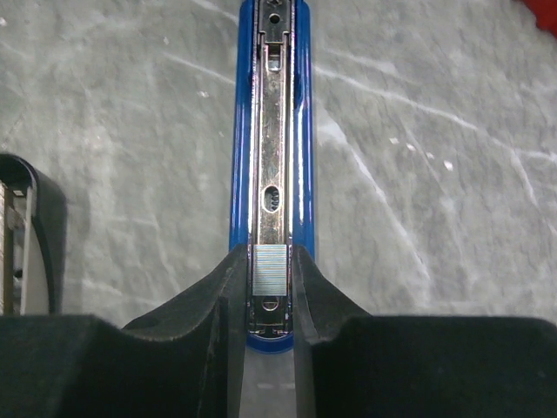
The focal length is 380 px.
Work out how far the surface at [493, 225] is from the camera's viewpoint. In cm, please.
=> Approx. 17.9 centimetres
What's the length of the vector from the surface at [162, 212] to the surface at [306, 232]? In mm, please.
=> Approx. 63 millimetres
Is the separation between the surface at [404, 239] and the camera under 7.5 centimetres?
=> No
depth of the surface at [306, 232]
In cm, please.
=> Approx. 15.0 centimetres
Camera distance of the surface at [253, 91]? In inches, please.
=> Approx. 6.0 inches
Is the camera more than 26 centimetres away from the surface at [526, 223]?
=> No
